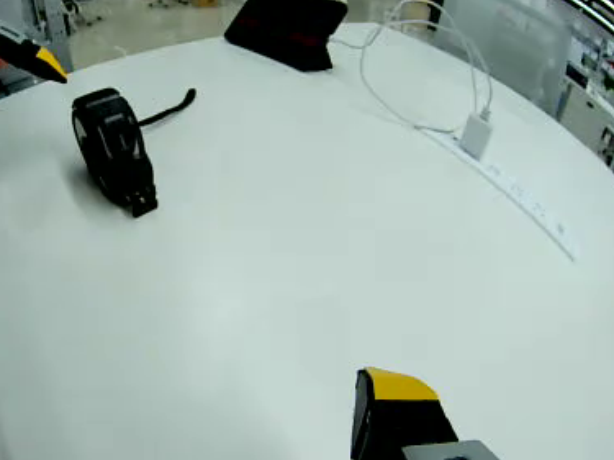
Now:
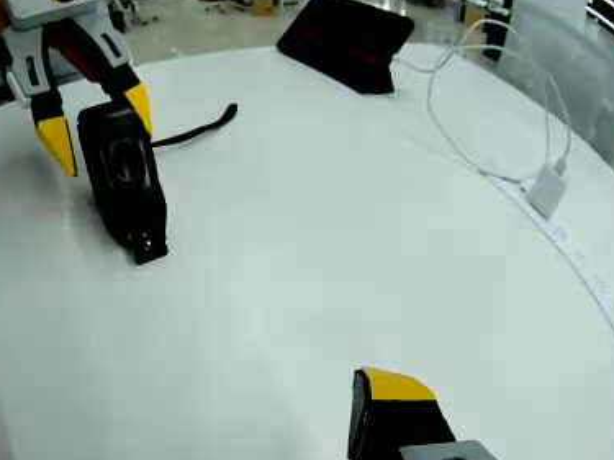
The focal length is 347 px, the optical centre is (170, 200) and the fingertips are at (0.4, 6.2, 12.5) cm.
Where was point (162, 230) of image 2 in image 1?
[152, 189]
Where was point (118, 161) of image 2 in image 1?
[115, 133]
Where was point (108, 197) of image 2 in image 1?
[106, 166]
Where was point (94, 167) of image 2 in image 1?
[90, 143]
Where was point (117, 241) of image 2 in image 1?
[114, 203]
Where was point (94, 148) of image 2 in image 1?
[92, 125]
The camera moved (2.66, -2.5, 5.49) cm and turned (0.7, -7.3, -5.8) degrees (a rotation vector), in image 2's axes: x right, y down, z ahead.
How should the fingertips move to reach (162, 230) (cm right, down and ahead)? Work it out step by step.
In image 1: (152, 189)
Lens distortion: small
With the camera's turn undone = (152, 189) rotated by (-0.7, 7.3, 5.8) degrees = (197, 194)
Shift in y = 194 - 230 = -36 px
Pixels from centre = 194 - 200 = -6 px
Depth = (focal length × move down - pixels from centre × move ahead) / shift = (347 × (-2.5) - (-6) × 5.49) / (-36) = (-867.5 - (-32.94)) / (-36) = -834.56 / (-36) = 23.2 cm
Right of the camera = (x - centre x) × depth / focal length = (162 - 170) × 23.2 / 347 = -0.5 cm
Down from the camera = (y - centre y) × depth / focal length = (230 - 200) × 23.2 / 347 = 2.0 cm
From the fingertips = (right, down, depth) - fingertips = (-0.5, 2.0, 23.2) - (0.4, 6.2, 12.5) = (-0.9, -4.2, 10.7) cm
Would the fingertips close on that exact spot? no
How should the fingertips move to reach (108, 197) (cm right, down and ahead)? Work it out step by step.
In image 1: (106, 166)
Lens distortion: small
With the camera's turn undone = (106, 166) rotated by (-0.7, 7.3, 5.8) degrees = (154, 167)
Shift in x = 154 - 108 = 46 px
Pixels from centre = 154 - 170 = -16 px
Depth = (focal length × move right - pixels from centre × move ahead) / shift = (347 × 2.66 - (-16) × 5.49) / 46 = (923.02 - (-87.84)) / 46 = 1010.86 / 46 = 22.0 cm
Right of the camera = (x - centre x) × depth / focal length = (108 - 170) × 22.0 / 347 = -3.9 cm
Down from the camera = (y - centre y) × depth / focal length = (197 - 200) × 22.0 / 347 = -0.2 cm
From the fingertips = (right, down, depth) - fingertips = (-3.9, -0.2, 22.0) - (0.4, 6.2, 12.5) = (-4.3, -6.4, 9.5) cm
Would the fingertips close on that exact spot? no
